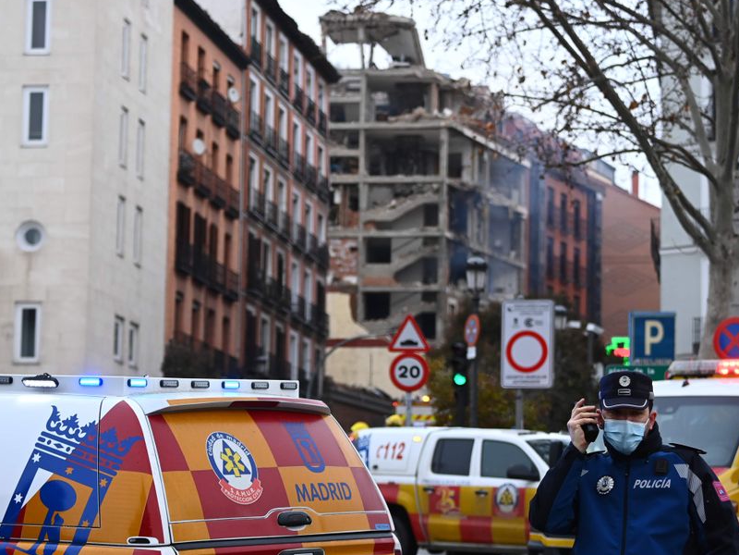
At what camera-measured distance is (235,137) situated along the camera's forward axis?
229 ft

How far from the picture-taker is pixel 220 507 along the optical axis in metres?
7.01

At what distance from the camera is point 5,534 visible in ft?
23.2

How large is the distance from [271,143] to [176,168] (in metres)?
13.0

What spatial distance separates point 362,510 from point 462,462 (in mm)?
13249

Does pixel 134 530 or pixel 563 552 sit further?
pixel 563 552

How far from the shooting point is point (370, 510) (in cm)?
775

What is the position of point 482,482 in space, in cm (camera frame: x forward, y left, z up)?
(2061, -133, -240)

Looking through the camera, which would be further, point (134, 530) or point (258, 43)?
point (258, 43)

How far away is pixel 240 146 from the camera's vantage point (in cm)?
7071

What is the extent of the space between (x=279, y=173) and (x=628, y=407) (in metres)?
71.2

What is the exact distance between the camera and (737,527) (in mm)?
6077

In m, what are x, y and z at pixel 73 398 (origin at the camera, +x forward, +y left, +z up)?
(7.24, 1.21, -0.49)

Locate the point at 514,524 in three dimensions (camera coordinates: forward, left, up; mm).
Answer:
(20269, -1667, -2851)

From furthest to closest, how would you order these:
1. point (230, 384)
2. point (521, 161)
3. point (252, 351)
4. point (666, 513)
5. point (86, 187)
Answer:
point (252, 351)
point (86, 187)
point (521, 161)
point (230, 384)
point (666, 513)

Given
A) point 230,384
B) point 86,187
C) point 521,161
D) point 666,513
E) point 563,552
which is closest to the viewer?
point 666,513

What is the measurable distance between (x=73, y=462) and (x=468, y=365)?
23501mm

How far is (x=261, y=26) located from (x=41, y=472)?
224ft

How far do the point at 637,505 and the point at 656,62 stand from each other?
19960 mm

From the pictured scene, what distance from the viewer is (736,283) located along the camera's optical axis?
92.5ft

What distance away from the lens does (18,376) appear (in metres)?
7.53

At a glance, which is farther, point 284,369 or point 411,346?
point 284,369

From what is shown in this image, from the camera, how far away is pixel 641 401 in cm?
610
